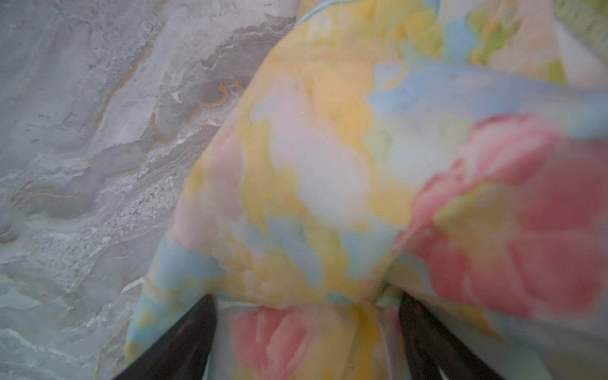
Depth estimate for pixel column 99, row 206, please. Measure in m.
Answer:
0.122
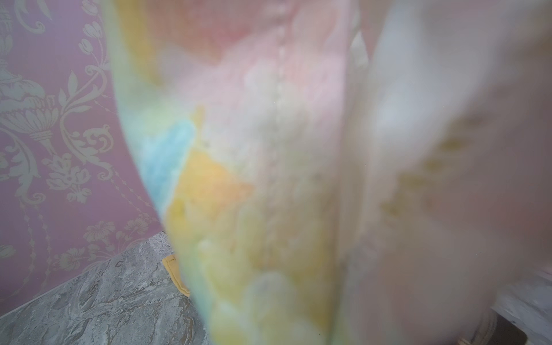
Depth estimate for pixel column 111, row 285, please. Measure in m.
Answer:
0.326
